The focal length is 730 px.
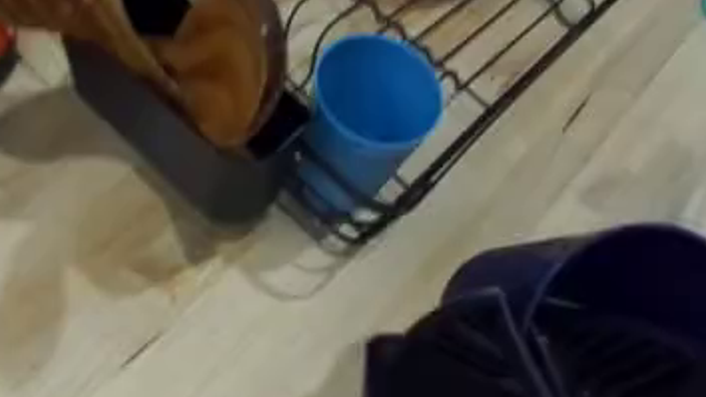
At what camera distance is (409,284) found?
499 millimetres

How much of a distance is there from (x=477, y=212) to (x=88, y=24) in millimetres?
313

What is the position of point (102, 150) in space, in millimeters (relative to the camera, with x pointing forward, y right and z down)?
(479, -164, -31)

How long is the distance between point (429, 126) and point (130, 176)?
0.655 feet

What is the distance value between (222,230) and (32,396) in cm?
15.1

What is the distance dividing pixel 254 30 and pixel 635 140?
458mm

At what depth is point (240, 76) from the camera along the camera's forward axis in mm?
288

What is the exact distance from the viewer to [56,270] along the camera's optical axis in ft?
1.42

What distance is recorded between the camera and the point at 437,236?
0.53 metres

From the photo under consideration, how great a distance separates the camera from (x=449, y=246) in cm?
52.4

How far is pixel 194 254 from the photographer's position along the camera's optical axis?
18.22 inches

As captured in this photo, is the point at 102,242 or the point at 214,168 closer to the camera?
the point at 214,168

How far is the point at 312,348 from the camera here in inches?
17.94

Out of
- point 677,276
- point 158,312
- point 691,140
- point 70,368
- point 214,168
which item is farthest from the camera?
point 691,140

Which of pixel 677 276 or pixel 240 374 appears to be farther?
pixel 240 374

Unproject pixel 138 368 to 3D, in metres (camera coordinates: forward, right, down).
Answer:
(0.419, -0.126, 0.099)

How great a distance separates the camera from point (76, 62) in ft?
1.37
